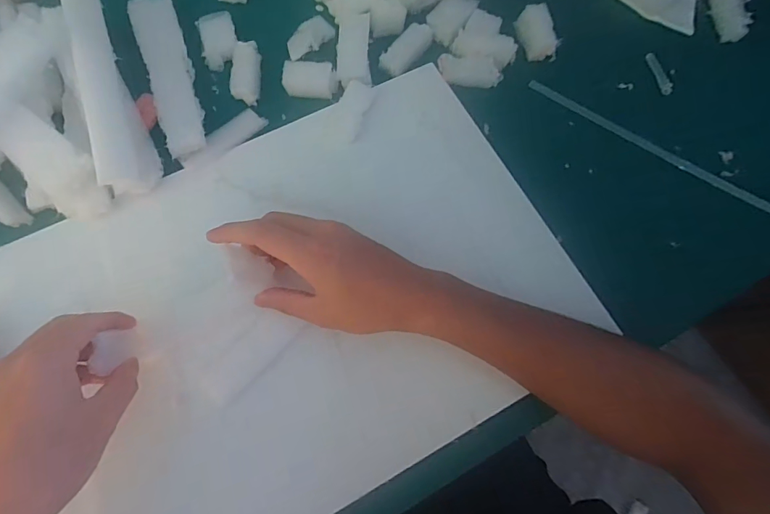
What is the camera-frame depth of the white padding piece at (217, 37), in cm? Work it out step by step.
Edges: (211, 13), (222, 70)
Actual span across the view ~ 6.0 cm
Span in pixels = sqrt((222 - 211)**2 + (70 - 13)**2) = 58 px
Focal length ~ 440 px
Depth = focal length * actual span / span in pixels = 440 * 6.0 / 58 = 45.5 cm
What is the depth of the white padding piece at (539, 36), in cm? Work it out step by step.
Edges: (527, 5), (544, 60)
Actual span across the view ~ 5.9 cm
Span in pixels = sqrt((544 - 527)**2 + (60 - 5)**2) = 58 px
Depth = focal length * actual span / span in pixels = 440 * 5.9 / 58 = 44.8 cm
